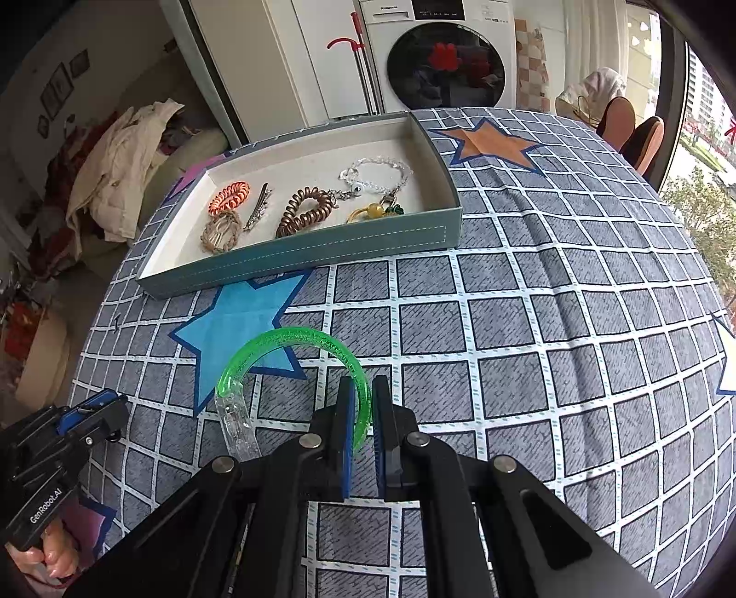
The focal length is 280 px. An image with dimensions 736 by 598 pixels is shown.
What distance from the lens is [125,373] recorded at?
19.8 cm

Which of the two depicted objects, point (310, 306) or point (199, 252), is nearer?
point (310, 306)

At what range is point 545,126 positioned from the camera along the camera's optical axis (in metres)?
0.287

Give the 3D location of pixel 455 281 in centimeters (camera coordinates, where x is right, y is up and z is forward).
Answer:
(6.2, 2.2, 17.8)

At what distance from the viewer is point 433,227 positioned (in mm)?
176

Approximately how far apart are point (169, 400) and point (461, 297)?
22.3cm

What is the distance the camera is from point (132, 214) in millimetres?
730

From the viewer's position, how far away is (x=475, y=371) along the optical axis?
0.144 metres

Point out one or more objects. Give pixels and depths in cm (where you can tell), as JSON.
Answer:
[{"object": "green translucent bangle", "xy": [285, 343]}, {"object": "clear bead bracelet", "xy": [380, 177]}, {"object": "teal jewelry tray", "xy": [299, 255], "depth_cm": 19.7}]

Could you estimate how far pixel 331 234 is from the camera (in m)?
0.179

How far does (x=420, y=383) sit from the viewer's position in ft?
0.484

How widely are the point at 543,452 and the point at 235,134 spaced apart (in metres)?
1.278

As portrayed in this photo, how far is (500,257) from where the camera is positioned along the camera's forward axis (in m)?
0.180

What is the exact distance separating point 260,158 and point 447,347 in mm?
333

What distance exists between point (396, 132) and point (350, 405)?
326 millimetres

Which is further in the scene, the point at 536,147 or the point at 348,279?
the point at 536,147

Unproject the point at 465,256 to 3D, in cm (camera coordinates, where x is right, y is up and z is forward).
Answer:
(7.4, 4.1, 18.7)

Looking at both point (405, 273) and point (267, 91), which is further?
point (267, 91)
